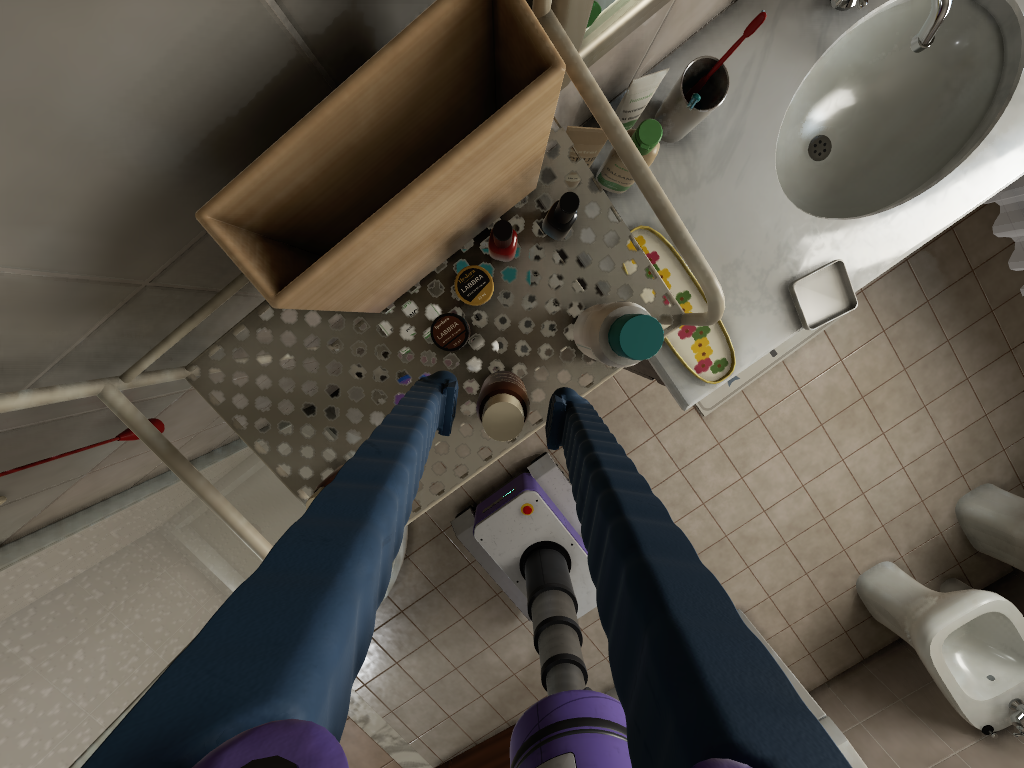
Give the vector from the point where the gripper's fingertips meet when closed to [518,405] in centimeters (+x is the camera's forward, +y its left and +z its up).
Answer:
(-2.6, -1.3, 0.4)

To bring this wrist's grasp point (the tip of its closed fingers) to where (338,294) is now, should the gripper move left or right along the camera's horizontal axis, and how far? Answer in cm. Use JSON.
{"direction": "left", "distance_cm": 10.9}

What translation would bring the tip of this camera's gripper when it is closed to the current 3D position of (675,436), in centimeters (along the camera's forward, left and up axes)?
(124.3, -70.8, -20.4)

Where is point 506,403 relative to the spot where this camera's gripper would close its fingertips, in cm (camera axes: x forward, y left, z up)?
(-3.5, -0.4, 0.6)

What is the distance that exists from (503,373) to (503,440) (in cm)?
9.5

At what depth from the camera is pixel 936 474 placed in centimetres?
160.5

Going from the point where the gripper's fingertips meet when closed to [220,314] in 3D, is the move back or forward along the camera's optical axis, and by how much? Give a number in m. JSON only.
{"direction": "forward", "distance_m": 0.074}

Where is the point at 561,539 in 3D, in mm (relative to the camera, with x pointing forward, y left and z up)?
(1358, -186, -585)

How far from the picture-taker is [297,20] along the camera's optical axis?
0.598 ft

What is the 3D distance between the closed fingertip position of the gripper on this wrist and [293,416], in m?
0.238

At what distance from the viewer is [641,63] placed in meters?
0.557

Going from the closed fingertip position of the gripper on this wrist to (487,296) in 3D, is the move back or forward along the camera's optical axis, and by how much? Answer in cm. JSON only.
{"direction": "forward", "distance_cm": 3.4}

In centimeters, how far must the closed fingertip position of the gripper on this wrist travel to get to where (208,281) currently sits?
28.1

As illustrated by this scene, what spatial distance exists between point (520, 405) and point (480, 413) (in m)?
0.035

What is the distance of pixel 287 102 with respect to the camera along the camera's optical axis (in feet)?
0.715

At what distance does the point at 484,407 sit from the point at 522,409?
31mm

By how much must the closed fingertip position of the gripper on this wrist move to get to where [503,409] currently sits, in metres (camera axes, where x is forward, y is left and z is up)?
(-0.034, -0.002, 0.002)

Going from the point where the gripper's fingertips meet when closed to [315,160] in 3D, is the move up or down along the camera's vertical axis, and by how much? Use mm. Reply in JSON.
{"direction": "up", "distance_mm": 148}

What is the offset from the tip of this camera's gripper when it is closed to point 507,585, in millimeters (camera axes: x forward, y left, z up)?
(1207, 11, -822)

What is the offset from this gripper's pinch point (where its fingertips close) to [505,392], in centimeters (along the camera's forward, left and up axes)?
(-0.9, -0.3, 1.4)
